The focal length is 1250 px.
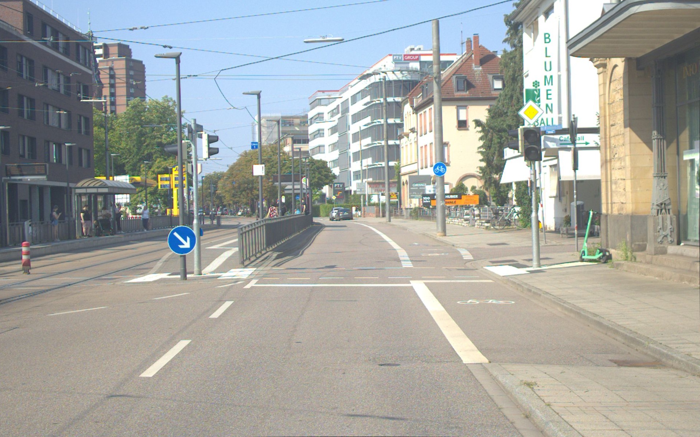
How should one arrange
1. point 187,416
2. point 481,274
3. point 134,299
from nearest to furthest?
point 187,416
point 134,299
point 481,274

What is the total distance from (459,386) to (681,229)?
13.4m

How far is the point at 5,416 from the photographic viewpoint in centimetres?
937

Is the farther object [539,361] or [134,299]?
[134,299]

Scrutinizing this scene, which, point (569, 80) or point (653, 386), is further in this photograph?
point (569, 80)

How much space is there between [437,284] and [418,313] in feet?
21.1

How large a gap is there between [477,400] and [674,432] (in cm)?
222

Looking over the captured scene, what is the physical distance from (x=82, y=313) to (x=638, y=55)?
11447 mm

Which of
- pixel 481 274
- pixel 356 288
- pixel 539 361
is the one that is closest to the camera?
pixel 539 361

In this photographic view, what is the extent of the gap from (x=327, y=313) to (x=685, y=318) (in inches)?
202

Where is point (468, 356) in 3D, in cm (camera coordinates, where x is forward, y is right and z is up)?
(1314, 127, -149)

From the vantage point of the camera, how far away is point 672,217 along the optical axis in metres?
23.2

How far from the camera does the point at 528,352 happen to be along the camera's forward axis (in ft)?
44.1

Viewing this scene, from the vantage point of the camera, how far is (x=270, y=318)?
1742 centimetres

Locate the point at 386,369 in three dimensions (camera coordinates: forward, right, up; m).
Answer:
(12.23, 0.38, -1.51)

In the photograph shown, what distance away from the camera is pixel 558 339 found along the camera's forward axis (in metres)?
14.9

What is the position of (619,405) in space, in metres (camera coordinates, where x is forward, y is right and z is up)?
(9.18, 2.00, -1.40)

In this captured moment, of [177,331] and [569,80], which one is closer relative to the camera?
[177,331]

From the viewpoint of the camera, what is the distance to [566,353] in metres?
13.4

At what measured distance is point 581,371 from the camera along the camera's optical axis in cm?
1200

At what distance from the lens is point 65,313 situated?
19.2 m

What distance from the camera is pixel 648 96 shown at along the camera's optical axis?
2466 centimetres

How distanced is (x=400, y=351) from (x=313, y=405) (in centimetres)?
395
